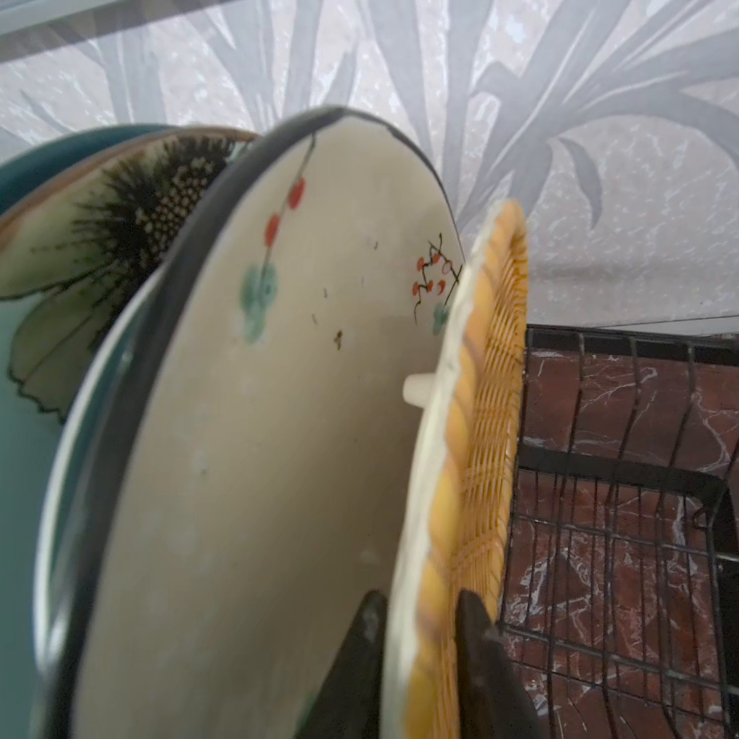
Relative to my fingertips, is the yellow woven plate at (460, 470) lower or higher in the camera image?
In the camera image, the yellow woven plate at (460, 470) appears higher than the fingertips.
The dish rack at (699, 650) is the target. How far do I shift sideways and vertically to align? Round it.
Slide 23 cm to the right and 24 cm down.
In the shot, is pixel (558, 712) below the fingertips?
Yes.
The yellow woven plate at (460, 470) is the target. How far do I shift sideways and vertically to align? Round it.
Slide 1 cm to the right and 4 cm up.
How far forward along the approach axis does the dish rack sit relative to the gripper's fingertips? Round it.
Around 14 cm to go.
